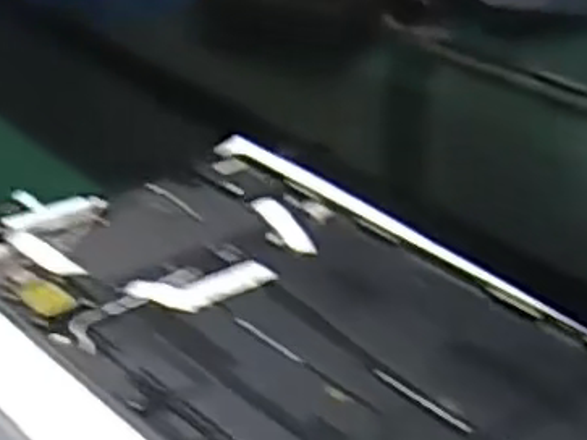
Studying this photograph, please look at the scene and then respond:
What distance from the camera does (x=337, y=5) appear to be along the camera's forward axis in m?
1.479

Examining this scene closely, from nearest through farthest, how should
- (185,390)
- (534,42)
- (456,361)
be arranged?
1. (185,390)
2. (456,361)
3. (534,42)

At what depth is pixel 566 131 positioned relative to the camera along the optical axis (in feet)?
4.523

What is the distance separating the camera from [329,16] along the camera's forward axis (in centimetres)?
149.0

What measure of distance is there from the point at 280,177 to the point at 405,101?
3.389ft

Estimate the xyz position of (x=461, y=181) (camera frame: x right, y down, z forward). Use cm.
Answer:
(23.7, -5.2, 149.9)

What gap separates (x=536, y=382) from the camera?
1.199 feet

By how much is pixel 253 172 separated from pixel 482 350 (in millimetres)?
158

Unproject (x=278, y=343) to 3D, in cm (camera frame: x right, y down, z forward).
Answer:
(-0.6, 4.6, 37.4)

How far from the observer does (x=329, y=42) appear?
4.935 ft

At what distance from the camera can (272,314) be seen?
15.36 inches

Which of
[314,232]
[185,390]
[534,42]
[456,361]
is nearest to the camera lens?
[185,390]

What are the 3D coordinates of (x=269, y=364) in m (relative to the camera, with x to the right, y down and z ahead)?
(-0.009, 0.052, 0.362)

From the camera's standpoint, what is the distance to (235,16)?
1522mm

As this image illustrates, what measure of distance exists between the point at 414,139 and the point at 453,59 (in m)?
0.168

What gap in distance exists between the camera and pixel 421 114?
1.496 metres

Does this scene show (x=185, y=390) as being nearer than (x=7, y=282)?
Yes

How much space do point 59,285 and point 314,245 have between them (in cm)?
11.5

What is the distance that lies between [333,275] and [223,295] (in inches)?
1.98

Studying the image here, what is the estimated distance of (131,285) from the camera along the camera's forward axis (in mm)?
391

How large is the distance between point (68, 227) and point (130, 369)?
10.4cm
